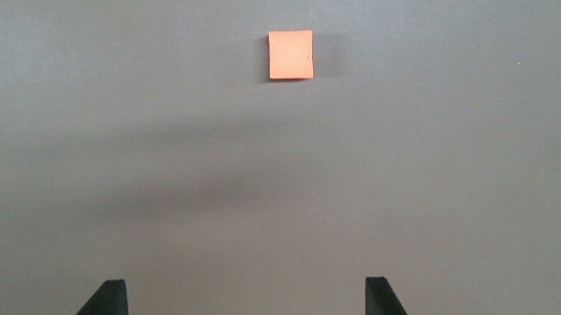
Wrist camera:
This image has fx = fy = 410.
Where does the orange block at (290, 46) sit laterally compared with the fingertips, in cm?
right: 4
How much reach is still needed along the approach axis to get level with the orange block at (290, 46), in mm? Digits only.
419
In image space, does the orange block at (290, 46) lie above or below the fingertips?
above
